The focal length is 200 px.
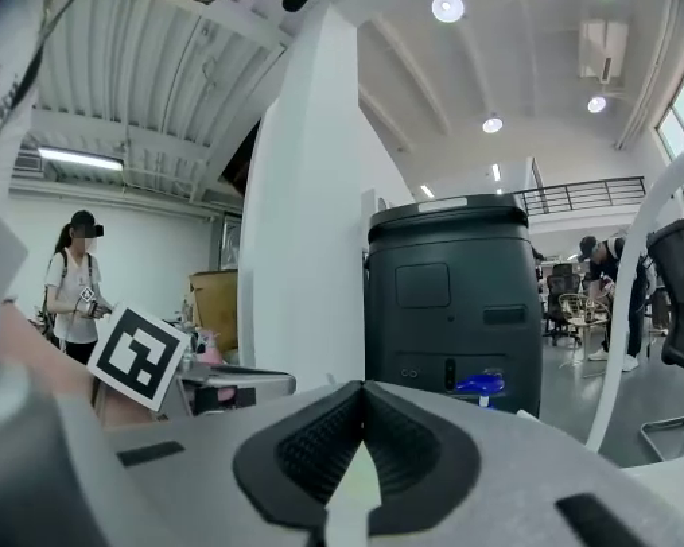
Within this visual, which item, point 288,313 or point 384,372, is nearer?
point 288,313

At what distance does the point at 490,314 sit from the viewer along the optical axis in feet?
1.456

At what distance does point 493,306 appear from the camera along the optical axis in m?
0.444

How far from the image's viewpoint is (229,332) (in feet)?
4.520

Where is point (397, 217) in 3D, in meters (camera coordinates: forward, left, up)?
(0.546, -0.155, 0.159)

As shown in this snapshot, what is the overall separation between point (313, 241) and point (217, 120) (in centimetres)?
239.5

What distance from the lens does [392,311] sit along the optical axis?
0.583 m

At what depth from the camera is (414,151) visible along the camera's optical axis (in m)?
5.329

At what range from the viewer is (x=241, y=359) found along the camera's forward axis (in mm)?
1200

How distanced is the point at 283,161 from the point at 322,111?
0.695 feet

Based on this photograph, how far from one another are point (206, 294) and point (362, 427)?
61.31 inches

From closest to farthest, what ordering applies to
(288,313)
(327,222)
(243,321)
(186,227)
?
(288,313)
(327,222)
(243,321)
(186,227)

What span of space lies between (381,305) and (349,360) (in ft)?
0.638

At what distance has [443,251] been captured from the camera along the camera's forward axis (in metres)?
0.525

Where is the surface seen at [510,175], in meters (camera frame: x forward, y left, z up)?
(4.444, -4.817, 2.934)

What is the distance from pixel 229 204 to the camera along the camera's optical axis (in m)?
3.195

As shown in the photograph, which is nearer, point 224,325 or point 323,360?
point 323,360

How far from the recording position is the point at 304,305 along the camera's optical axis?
44.1cm

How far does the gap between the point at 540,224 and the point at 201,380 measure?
6.130 metres

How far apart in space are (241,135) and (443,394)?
2512mm

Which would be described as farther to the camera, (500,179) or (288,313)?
(500,179)

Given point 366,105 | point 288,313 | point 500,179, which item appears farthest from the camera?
point 500,179

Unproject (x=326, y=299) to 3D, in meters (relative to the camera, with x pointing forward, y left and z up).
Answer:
(0.487, 0.038, -0.063)
